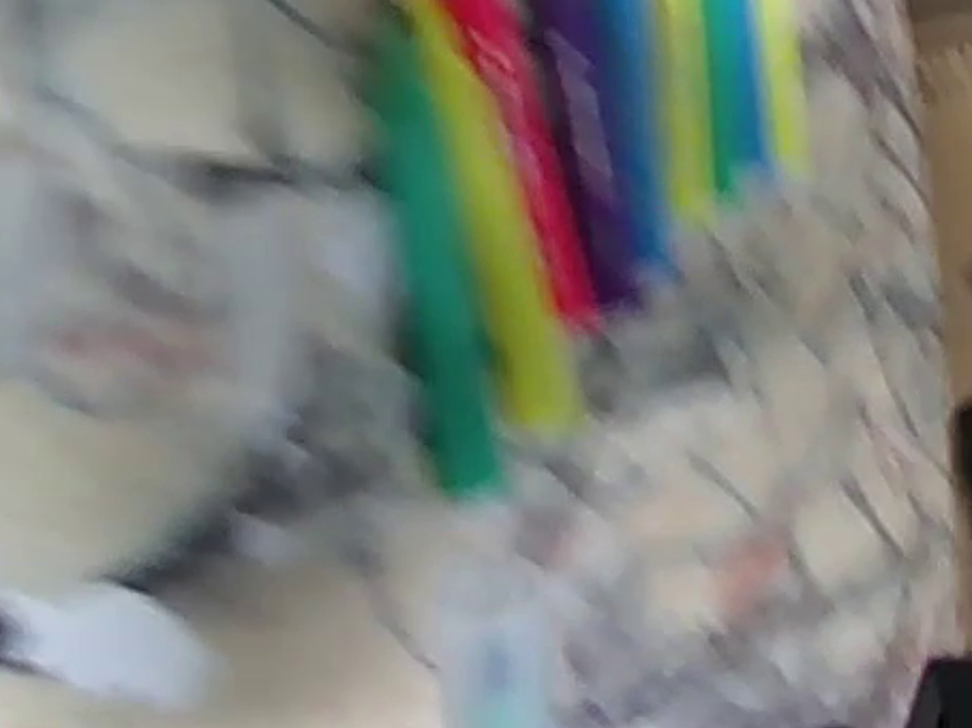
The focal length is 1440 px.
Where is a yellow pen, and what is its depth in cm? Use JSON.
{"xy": [525, 332], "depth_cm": 35.9}
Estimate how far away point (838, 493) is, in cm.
58.1
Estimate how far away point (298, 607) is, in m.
0.291
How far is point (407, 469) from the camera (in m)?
0.329
